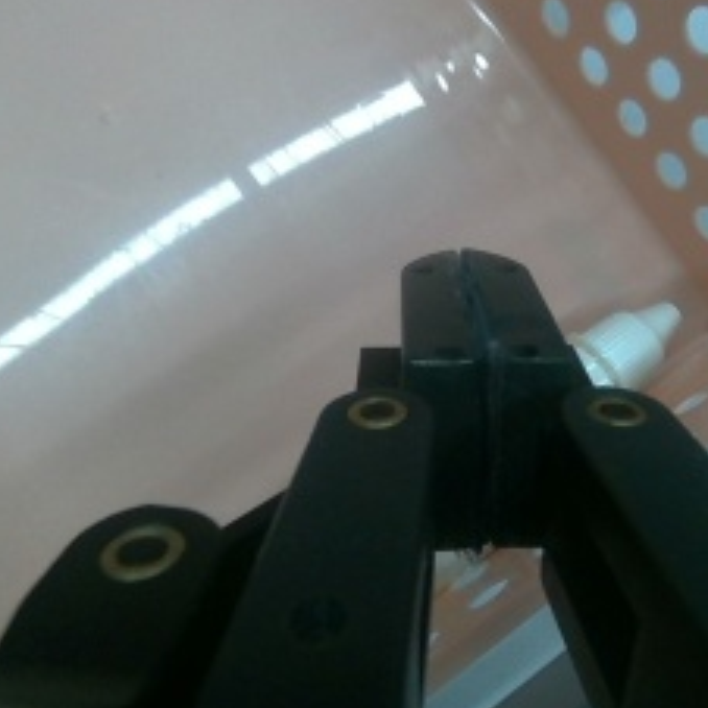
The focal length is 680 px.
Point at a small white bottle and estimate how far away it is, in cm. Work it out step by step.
Position in the image: (628, 330)
Opposite edges: (618, 314), (650, 371)
Size in pixels = sqrt((650 - 618)^2 + (371 - 314)^2) = 65 px
Real size: about 1.4 cm
Depth = focal length * real size / size in pixels = 680 * 1.4 / 65 = 14.6 cm
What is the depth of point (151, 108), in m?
0.165
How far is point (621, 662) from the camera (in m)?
0.069
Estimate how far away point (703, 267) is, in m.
0.163
